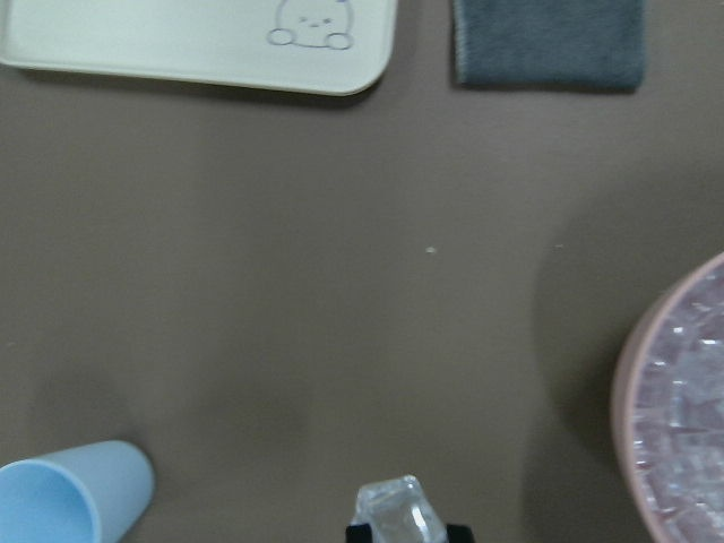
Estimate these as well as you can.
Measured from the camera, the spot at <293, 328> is 36 centimeters away.
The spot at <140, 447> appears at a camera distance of 37 centimeters.
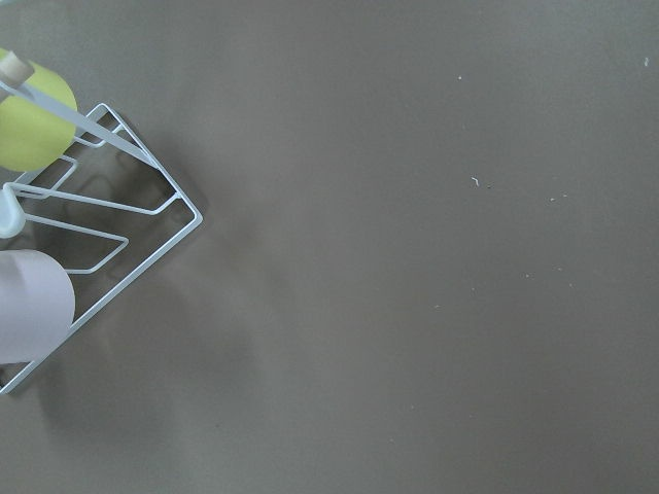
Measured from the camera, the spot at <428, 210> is 39 centimeters away.
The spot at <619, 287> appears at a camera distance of 37 centimeters.
